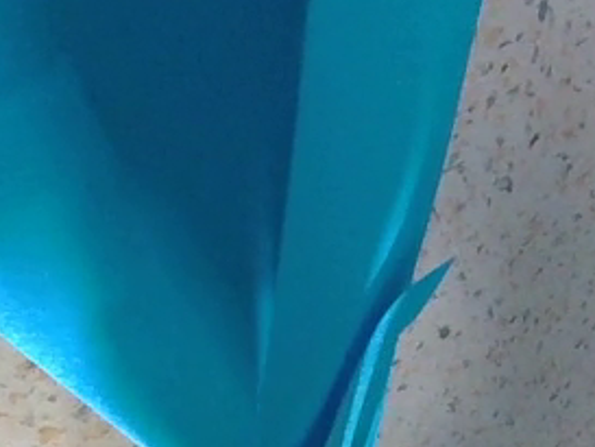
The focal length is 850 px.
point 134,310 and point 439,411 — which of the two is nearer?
point 134,310

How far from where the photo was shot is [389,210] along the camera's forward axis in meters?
0.172

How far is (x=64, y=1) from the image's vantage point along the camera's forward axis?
0.115 meters

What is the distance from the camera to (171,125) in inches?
5.25

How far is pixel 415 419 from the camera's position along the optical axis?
0.671ft

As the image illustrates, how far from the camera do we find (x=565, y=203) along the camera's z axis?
0.211 m

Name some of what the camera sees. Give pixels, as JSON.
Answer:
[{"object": "blue paper", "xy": [190, 51]}]

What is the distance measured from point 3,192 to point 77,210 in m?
0.013

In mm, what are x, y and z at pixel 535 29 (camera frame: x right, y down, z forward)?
(50, -40, 181)

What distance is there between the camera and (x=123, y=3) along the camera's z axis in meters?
0.120

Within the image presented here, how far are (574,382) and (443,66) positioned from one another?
122 mm

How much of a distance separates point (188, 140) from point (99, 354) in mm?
39

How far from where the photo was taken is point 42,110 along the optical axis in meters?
0.118

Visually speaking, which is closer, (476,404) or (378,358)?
(378,358)

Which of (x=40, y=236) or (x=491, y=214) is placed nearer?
(x=40, y=236)

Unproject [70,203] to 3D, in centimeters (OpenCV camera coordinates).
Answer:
(-3.4, -0.3, 12.7)

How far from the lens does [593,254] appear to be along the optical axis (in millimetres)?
229

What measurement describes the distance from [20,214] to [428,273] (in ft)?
0.314
